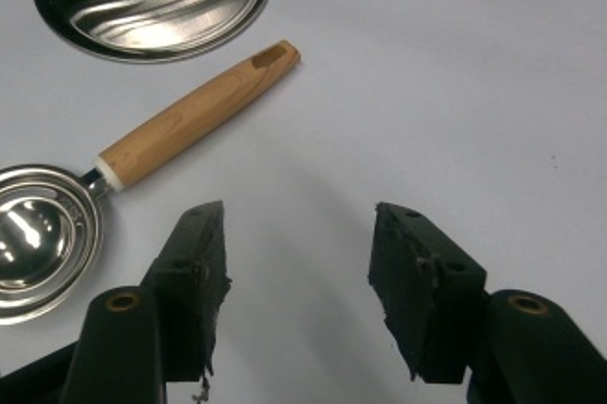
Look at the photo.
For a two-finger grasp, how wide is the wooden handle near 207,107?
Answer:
2.1cm
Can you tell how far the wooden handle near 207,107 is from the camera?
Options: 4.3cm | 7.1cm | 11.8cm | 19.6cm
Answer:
19.6cm
